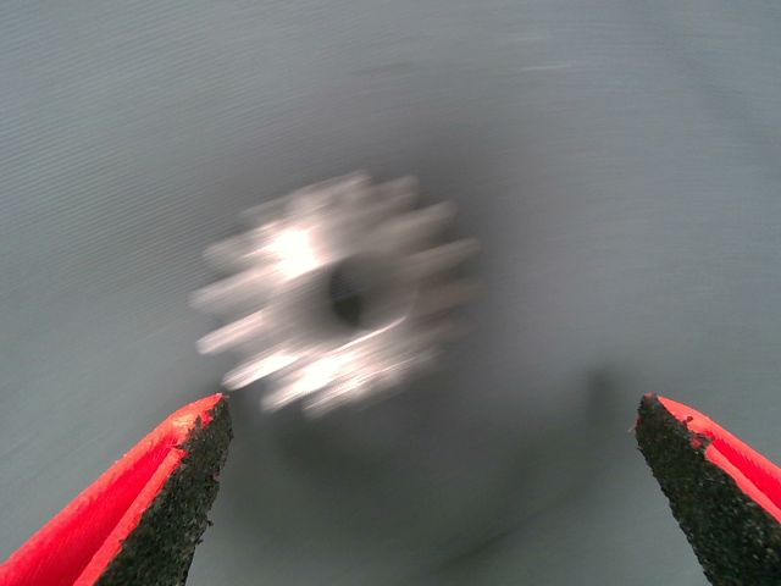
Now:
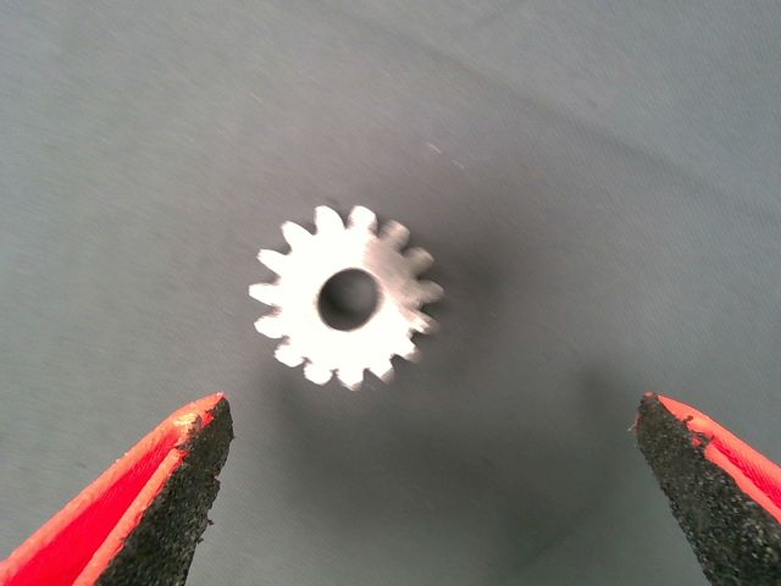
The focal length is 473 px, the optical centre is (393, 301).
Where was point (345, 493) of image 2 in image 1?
[291, 440]
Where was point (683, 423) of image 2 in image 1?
on the gripper
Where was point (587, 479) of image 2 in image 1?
[567, 461]
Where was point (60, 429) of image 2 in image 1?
out of view
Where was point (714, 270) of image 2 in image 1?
[758, 255]
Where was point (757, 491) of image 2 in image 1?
on the gripper
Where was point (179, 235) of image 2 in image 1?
[122, 45]
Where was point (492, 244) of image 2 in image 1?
[537, 165]
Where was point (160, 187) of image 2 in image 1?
out of view
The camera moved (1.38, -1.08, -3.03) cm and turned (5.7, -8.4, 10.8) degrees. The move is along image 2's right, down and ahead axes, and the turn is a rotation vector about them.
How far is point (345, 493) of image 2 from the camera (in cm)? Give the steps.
In image 1: (291, 440)
Lens distortion: small
Without the rotation = (291, 440) rotated by (-5.7, 8.4, -10.8) degrees = (392, 500)
Disparity in x = 392 − 345 = 47 px
Pixels from centre = 392 − 393 = -1 px
Depth = (focal length × move right − pixels from centre × move ahead) / disparity = (473 × 1.38 − (-1) × (-3.03)) / 47 = (652.74 − 3.03) / 47 = 649.71 / 47 = 13.8 cm
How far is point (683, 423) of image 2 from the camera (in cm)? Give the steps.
In image 1: it moves with the camera, so can't triangulate
Estimated depth ≈ 8.4 cm
